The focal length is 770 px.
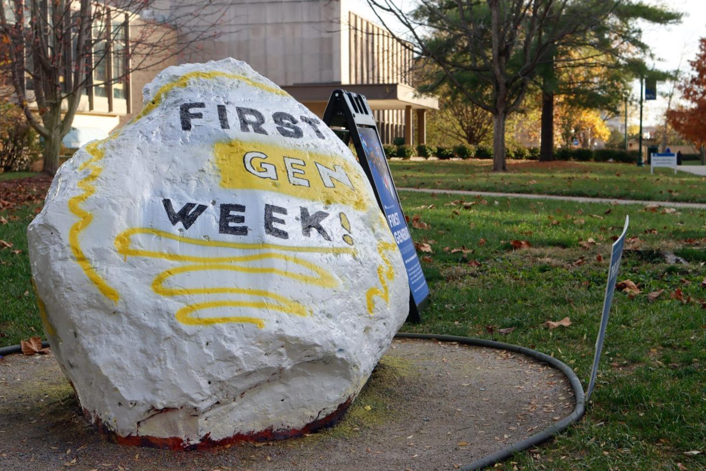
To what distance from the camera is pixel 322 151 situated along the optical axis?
179 inches

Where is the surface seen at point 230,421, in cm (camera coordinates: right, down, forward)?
(-61, 92, 380)

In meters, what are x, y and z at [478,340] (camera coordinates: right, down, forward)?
(0.94, 0.79, 5.73)

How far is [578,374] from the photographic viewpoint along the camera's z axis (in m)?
4.90

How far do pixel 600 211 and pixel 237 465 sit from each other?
33.3ft

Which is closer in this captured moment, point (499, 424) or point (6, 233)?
point (499, 424)

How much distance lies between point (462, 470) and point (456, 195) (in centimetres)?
1262

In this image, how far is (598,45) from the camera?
87.7ft

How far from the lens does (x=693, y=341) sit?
17.9ft

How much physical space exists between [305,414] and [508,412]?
1.17 m

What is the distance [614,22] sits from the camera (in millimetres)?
28328

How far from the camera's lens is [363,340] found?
13.2 ft

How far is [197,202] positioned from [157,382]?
94 centimetres

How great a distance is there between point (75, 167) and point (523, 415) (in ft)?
9.25

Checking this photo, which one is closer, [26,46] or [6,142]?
[26,46]

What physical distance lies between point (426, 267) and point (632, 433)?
169 inches

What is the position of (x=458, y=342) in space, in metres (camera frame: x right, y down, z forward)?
(0.80, 0.81, 5.84)

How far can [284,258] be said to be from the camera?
12.7 feet

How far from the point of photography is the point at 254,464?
365 cm

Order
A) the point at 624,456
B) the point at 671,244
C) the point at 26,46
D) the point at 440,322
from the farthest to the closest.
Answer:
1. the point at 26,46
2. the point at 671,244
3. the point at 440,322
4. the point at 624,456

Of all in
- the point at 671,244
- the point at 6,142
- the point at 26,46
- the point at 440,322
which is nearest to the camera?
the point at 440,322

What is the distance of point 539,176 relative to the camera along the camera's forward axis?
901 inches

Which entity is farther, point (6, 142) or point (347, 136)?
point (6, 142)
